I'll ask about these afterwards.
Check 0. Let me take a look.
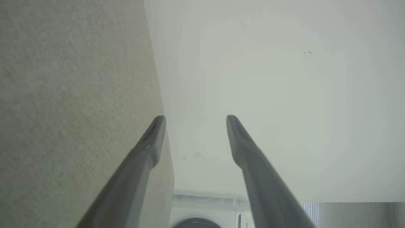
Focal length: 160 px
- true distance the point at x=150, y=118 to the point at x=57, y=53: 21.1 cm
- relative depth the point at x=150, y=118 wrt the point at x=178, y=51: -25.9 cm
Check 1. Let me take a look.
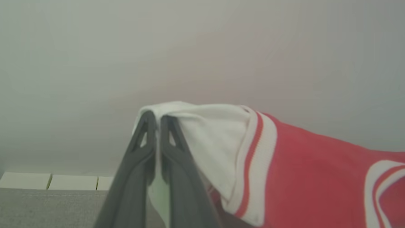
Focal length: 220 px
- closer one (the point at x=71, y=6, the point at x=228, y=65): The point at x=71, y=6
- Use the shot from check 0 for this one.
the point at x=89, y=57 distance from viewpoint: 15.9 cm
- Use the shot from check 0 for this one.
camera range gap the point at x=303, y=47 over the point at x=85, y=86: 40.0 cm
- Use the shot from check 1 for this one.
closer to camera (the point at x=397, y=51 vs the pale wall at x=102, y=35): The pale wall at x=102, y=35
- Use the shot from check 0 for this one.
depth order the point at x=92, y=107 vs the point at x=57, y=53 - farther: The point at x=92, y=107
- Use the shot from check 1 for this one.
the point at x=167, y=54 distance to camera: 29.3 cm
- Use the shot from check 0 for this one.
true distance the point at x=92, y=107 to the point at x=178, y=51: 47.0 cm
